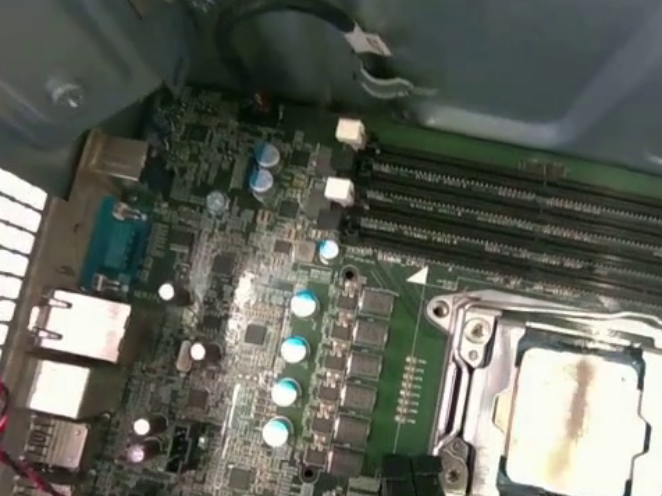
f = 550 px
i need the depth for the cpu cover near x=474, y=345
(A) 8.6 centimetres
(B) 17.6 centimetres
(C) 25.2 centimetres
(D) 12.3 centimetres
(B)
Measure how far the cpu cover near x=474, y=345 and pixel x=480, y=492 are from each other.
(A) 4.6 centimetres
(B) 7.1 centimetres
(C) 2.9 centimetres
(A)
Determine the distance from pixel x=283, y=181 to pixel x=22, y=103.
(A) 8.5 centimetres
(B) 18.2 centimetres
(A)
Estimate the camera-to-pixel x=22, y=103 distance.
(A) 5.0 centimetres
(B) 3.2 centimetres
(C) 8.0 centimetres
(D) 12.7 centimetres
(D)
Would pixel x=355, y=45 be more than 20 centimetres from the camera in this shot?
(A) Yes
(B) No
(B)
